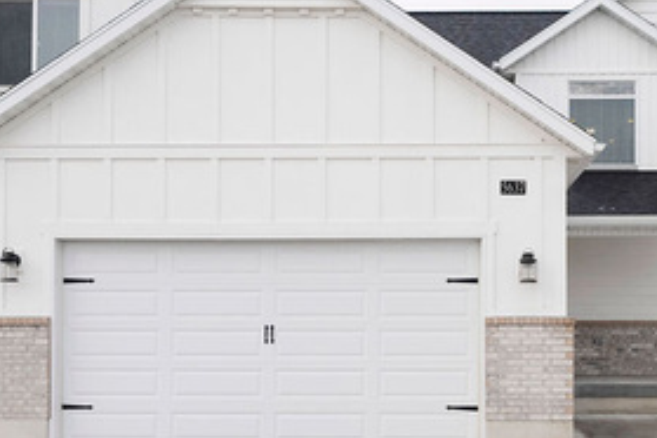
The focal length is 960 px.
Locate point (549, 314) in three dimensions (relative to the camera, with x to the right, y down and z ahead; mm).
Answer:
(2607, 1120, 11101)

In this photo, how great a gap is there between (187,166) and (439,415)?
4238 millimetres

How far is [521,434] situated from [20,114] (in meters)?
7.03

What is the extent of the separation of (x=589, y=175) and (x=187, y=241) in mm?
7551

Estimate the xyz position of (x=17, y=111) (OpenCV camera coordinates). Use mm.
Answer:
(-3655, -1272, 11705)

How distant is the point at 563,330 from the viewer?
36.1 ft

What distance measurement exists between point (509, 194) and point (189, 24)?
4348 mm

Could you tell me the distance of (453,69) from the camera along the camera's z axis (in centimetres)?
1124

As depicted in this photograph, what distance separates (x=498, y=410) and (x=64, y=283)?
213 inches

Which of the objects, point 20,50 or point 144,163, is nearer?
point 144,163

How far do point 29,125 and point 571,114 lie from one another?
900 cm

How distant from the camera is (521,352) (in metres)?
11.1

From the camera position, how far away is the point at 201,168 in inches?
459

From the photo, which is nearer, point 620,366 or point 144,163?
point 144,163

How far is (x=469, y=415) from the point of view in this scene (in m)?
11.3

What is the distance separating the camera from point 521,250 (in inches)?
441

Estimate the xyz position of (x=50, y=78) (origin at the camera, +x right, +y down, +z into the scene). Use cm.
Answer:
(-322, -164, 1152)

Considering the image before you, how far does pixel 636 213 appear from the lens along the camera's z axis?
14.6 meters

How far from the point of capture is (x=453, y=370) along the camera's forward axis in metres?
11.3

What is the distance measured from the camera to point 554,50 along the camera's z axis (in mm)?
16278
